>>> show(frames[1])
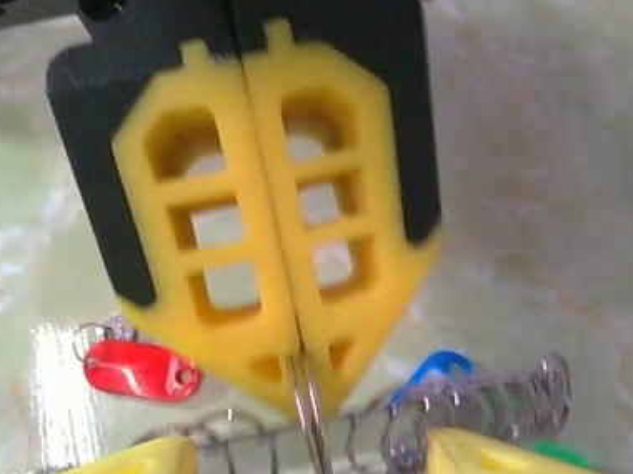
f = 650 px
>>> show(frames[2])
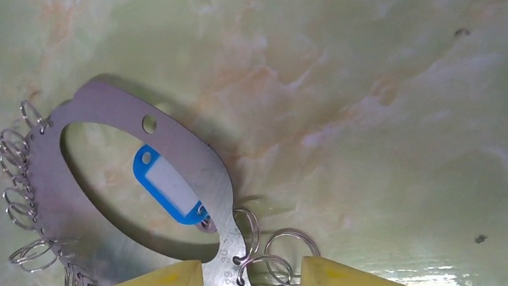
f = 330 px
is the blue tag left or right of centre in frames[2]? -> left
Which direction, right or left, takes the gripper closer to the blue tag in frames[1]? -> right
